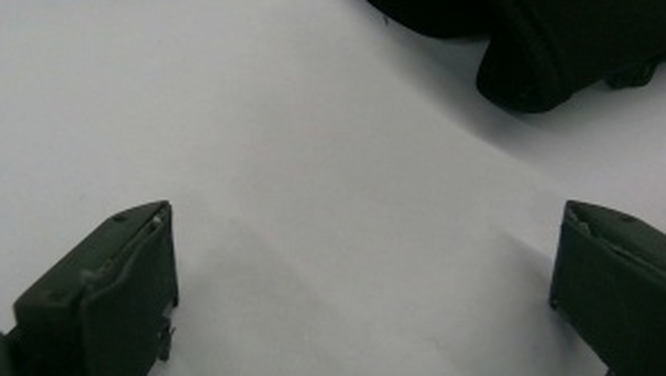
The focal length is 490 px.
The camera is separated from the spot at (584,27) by 11.0 centimetres.
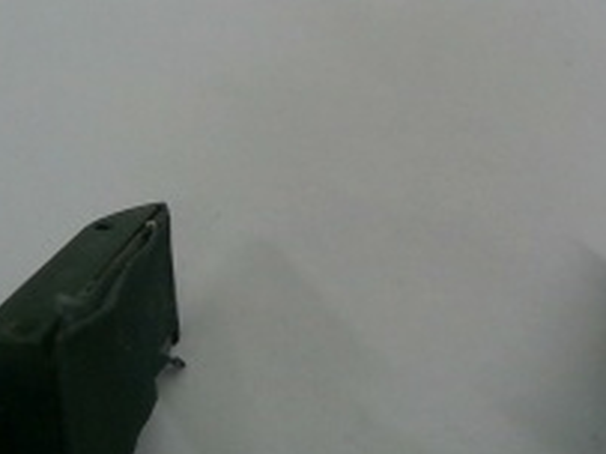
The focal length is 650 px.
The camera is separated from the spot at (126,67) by 13.4 centimetres.
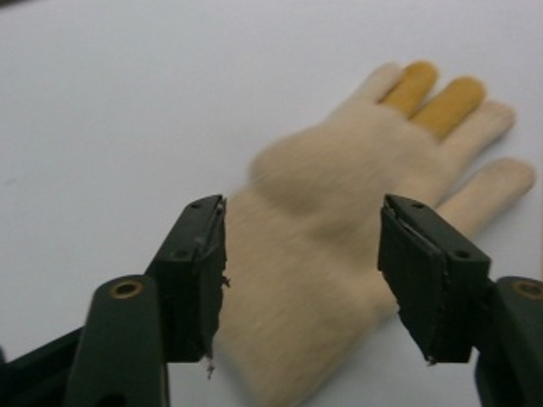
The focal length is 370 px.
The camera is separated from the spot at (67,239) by 16.7 centimetres.
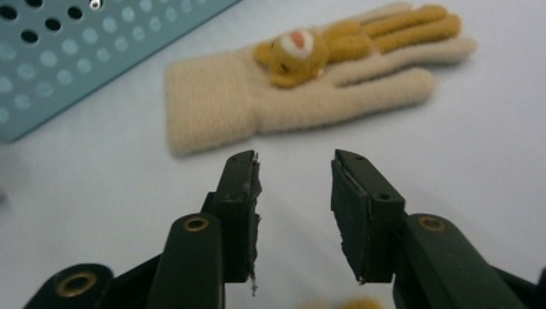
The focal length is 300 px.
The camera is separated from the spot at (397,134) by 17.1 centimetres.
